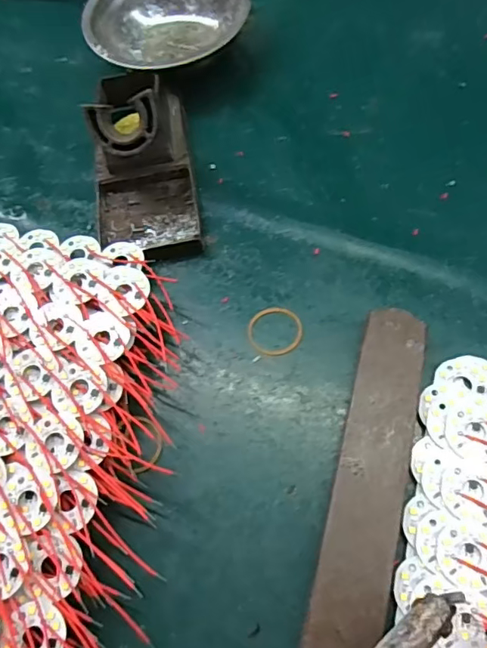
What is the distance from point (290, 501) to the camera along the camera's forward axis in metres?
0.280

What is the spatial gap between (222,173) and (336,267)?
4.39 inches

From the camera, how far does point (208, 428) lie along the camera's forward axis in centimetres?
30.1

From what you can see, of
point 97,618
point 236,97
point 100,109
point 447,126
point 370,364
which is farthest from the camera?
point 236,97

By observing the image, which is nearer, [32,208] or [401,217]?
[401,217]

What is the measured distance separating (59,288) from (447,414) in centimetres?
23.6

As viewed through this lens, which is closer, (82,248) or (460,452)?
(460,452)

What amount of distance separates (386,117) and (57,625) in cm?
37.4

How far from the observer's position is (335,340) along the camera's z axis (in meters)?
0.313

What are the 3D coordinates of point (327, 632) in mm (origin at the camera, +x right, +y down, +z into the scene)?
(39, 144, 242)

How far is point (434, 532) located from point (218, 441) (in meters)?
0.122

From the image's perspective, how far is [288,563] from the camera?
0.874 ft

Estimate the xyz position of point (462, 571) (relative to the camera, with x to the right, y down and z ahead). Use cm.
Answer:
(10.6, 12.0, 25.2)

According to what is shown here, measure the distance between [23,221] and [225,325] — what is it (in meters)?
0.171

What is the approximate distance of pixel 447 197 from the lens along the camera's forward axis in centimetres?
35.0

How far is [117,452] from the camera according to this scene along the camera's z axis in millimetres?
279

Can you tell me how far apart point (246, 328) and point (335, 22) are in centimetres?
28.7

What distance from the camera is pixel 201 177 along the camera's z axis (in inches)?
14.68

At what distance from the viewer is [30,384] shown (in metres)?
0.290

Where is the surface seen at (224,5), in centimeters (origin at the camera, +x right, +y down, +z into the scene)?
(-1.6, -25.8, 42.0)

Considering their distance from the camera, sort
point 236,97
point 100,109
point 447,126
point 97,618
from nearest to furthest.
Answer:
point 97,618 → point 100,109 → point 447,126 → point 236,97

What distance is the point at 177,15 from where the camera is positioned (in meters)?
0.445

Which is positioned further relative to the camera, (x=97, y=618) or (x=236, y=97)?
(x=236, y=97)
